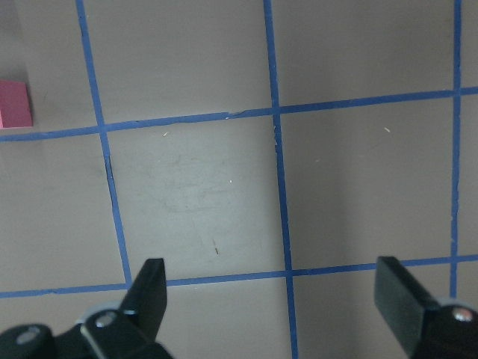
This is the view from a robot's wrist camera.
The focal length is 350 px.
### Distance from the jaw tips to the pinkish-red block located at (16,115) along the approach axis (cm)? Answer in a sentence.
Ignoring sideways offset, the pinkish-red block located at (16,115) is ahead of the fingertips along the gripper's axis by 30.3 cm.

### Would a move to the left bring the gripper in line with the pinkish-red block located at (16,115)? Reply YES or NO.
YES

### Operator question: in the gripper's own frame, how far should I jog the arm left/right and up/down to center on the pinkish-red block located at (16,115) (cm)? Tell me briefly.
You'd move 31.6 cm to the left and 5.8 cm up.

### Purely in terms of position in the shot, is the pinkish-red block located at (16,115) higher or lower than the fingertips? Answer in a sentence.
In the shot, the pinkish-red block located at (16,115) appears higher than the fingertips.

